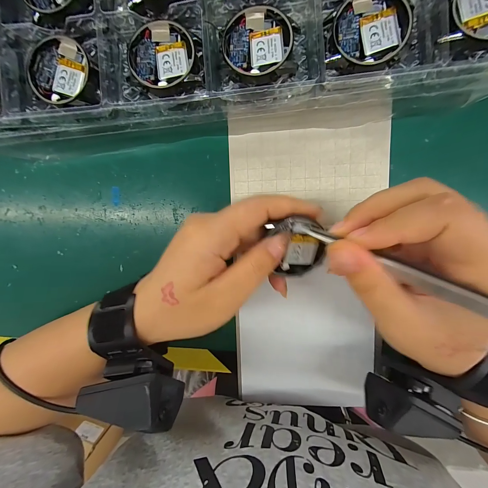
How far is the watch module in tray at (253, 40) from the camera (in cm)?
15.3
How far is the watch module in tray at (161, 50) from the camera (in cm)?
15.7
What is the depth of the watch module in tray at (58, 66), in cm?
16.2
